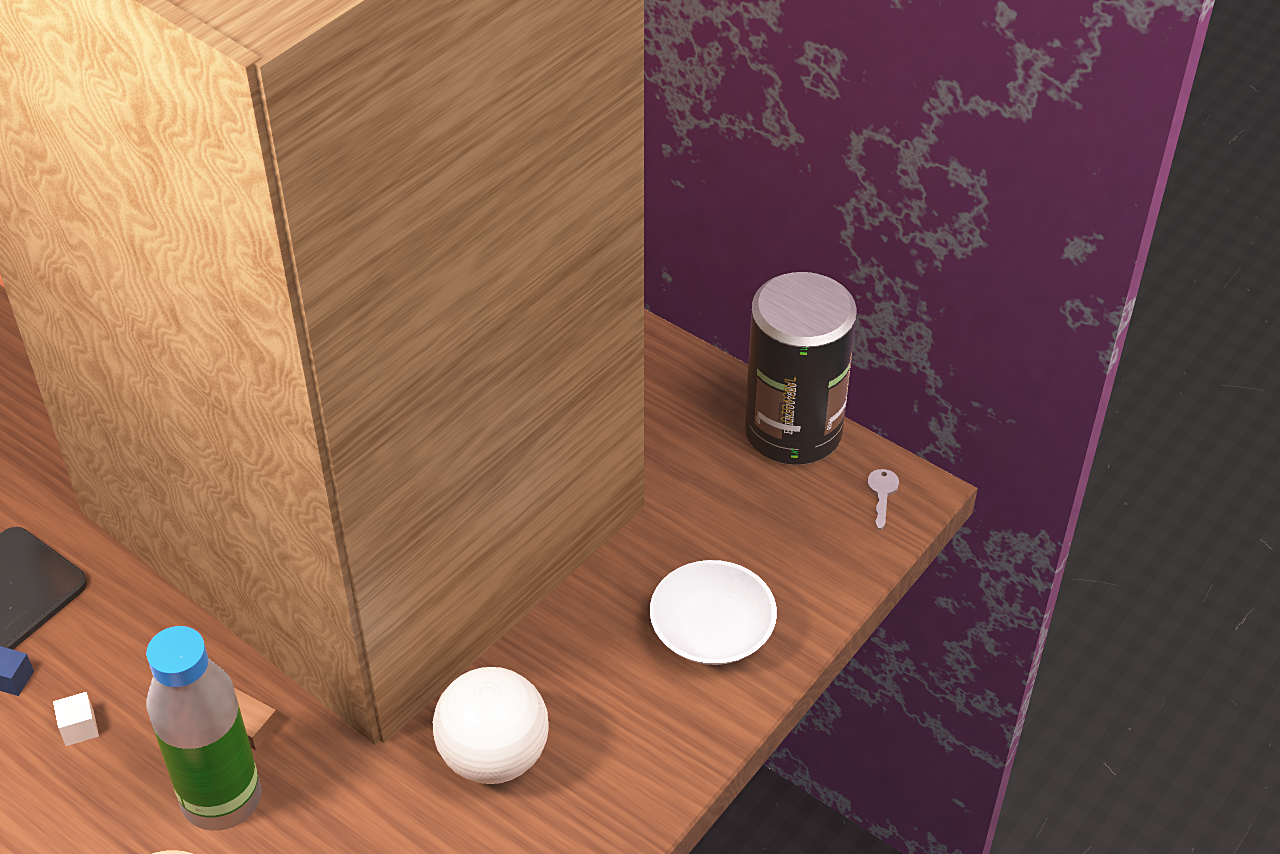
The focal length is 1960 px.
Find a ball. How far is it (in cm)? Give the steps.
Pixel: (490, 725)
Edge pixels: (491, 667), (491, 783)
Size in pixels = 783 - 667 = 116 px
Actual size ≈ 6.5 cm
Distance = focal length × actual size / size in pixels = 1960 × 6.5 / 116 = 109.8 cm
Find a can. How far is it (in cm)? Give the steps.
Pixel: (799, 367)
Edge pixels: (794, 464), (806, 272)
Size in pixels = √((806 - 794)² + (464 - 272)²) = 192 px
Actual size ≈ 13.2 cm
Distance = focal length × actual size / size in pixels = 1960 × 13.2 / 192 = 134.8 cm
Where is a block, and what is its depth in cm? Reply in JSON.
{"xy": [75, 719], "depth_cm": 115.2}
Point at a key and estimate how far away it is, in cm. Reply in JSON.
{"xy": [882, 491], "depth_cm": 128.7}
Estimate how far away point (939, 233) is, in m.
1.420
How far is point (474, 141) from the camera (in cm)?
92.8
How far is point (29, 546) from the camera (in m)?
1.252
